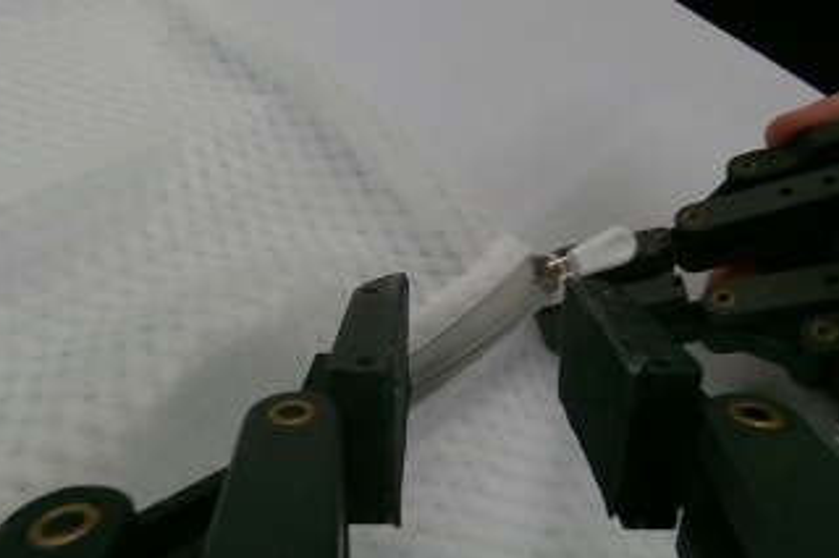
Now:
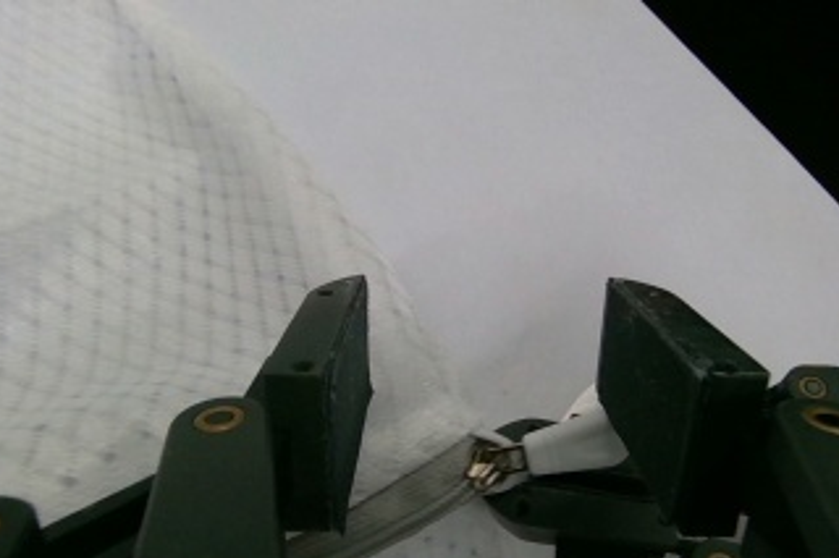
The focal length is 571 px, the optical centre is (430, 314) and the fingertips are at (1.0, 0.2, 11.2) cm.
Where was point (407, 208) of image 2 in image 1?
[445, 118]
